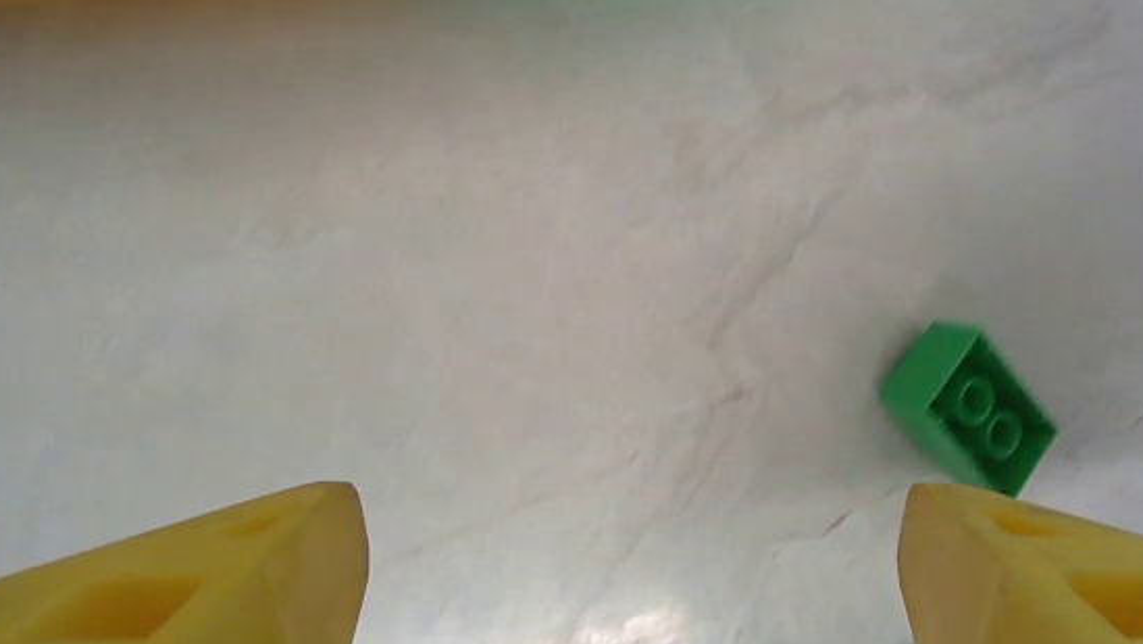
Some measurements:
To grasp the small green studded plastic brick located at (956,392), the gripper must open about 3.5 centimetres.
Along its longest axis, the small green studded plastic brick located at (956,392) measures 5.2 centimetres.
